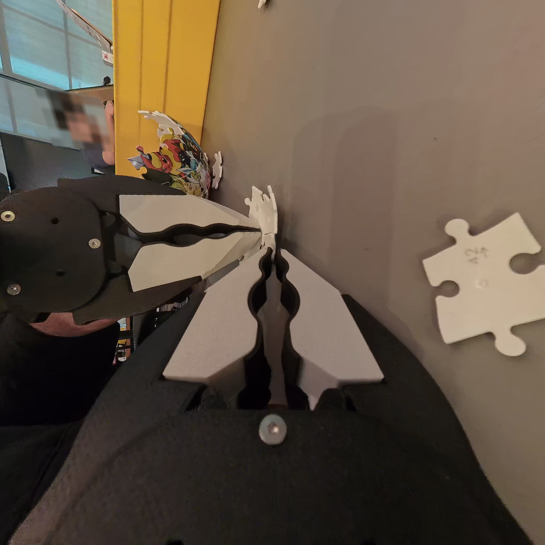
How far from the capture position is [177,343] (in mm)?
73

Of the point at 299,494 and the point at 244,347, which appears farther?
the point at 244,347

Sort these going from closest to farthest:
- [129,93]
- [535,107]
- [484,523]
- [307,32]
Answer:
[484,523] → [535,107] → [307,32] → [129,93]

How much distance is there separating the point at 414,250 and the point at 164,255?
13.6 cm

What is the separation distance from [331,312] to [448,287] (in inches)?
1.54

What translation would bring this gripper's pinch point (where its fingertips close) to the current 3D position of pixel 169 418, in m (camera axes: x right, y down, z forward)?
(-0.024, 0.048, -0.101)

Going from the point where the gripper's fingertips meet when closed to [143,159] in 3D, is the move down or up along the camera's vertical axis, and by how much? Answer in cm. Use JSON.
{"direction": "up", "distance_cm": 8.5}

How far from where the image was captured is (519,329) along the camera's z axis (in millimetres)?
62

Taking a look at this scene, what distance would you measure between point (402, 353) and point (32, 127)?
503.4 cm

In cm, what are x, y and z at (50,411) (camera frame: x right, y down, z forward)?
(-23.0, 14.4, 23.7)

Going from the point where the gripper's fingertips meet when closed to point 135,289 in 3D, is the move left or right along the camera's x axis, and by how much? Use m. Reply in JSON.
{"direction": "left", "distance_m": 0.084}

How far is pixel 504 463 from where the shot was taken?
6.5 centimetres

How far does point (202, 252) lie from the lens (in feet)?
0.501

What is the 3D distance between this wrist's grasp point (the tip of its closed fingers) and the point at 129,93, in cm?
27.3

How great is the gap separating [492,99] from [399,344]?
0.257 feet

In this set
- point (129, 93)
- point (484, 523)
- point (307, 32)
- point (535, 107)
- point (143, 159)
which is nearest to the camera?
point (484, 523)

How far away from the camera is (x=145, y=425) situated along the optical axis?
5.4cm

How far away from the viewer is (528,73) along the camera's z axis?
0.061 metres

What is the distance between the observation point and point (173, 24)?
0.822 ft

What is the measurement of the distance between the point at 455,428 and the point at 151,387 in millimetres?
76

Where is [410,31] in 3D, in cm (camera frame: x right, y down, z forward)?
(5.2, -9.2, 8.7)

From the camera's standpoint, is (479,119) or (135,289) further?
(135,289)

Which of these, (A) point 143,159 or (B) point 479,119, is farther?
(A) point 143,159

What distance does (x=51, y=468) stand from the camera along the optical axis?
0.178 meters

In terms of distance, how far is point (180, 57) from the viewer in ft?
0.883

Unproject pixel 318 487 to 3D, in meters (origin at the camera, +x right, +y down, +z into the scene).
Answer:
(0.008, 0.039, 0.042)

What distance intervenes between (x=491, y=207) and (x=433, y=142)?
0.030 metres
